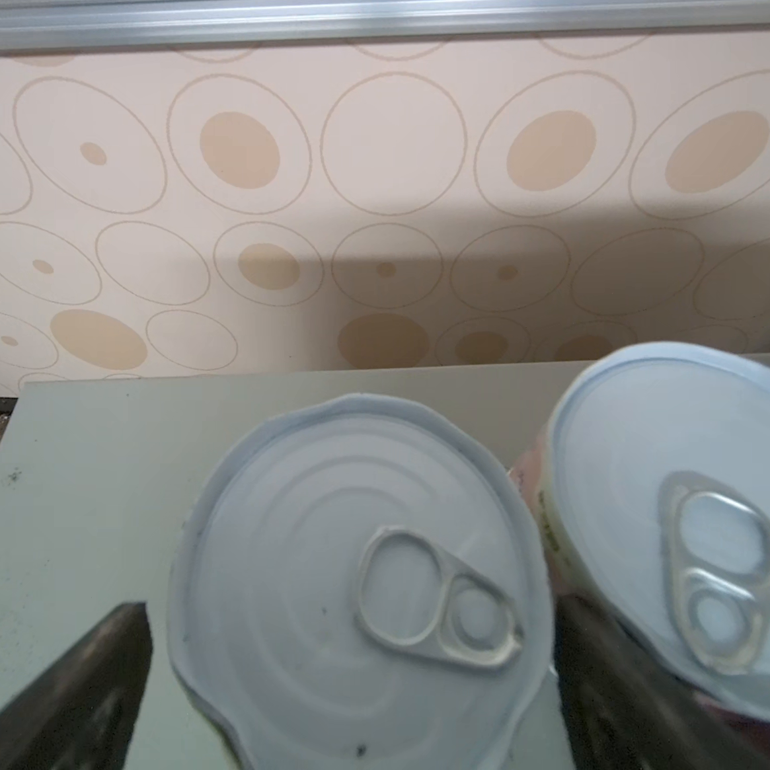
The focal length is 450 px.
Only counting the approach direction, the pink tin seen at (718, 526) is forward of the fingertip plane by 0.006 metres.
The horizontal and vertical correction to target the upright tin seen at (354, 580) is 0.002 metres right and 0.012 metres up.
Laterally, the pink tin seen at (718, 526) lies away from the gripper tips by 0.077 metres right.
